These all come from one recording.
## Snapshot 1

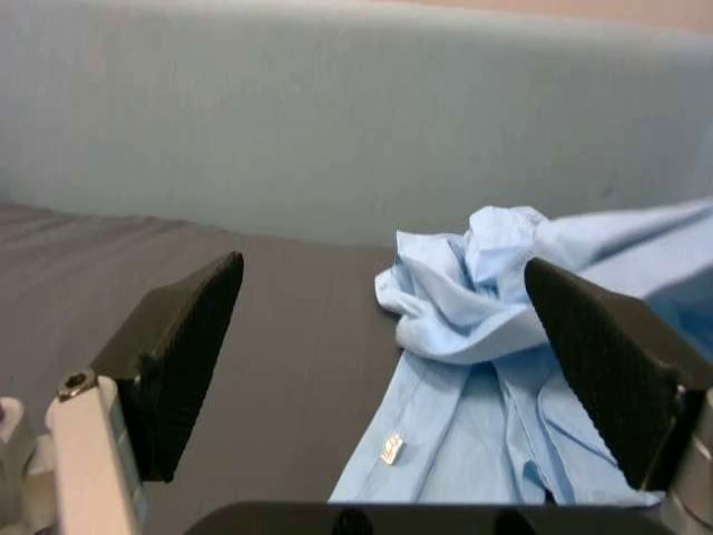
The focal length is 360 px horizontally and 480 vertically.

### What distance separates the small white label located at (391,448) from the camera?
36 centimeters.

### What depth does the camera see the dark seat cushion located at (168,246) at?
66 centimeters.

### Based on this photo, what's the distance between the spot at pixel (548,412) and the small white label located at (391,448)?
18 centimeters.

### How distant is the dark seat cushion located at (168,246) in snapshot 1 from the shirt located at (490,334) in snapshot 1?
56 centimeters.

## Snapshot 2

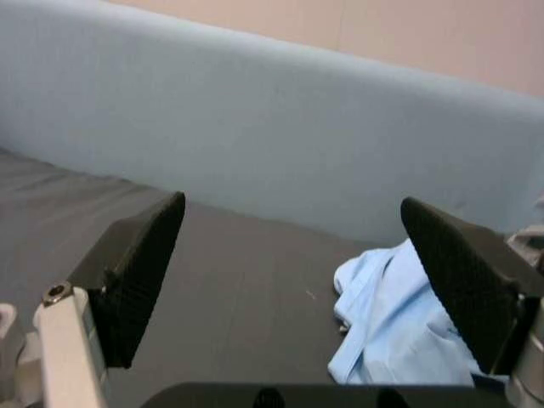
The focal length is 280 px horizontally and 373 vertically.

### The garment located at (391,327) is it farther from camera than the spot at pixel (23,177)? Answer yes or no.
No.

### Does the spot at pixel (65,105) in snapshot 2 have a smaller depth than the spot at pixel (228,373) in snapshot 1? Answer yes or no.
No.

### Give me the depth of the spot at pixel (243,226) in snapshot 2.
71 centimeters.

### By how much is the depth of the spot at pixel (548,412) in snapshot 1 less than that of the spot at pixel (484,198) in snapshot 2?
36 centimeters.

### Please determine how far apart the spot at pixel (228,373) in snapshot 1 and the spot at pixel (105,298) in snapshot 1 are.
23 centimeters.

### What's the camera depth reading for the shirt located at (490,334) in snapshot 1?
41 centimeters.

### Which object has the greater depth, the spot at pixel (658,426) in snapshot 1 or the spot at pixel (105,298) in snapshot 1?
The spot at pixel (105,298) in snapshot 1.

